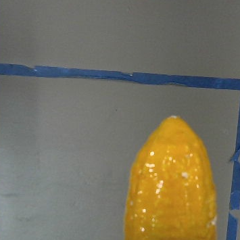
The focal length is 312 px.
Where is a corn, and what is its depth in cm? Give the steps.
Pixel: (171, 210)
Edge pixels: (125, 216), (216, 216)
Span in pixels = 216 - 125 = 91 px
Actual span: about 3.9 cm
Distance from the camera = focal length * actual span / span in pixels = 312 * 3.9 / 91 = 13.4 cm
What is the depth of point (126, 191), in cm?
31.4
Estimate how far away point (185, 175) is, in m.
0.128
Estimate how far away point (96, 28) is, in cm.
28.9
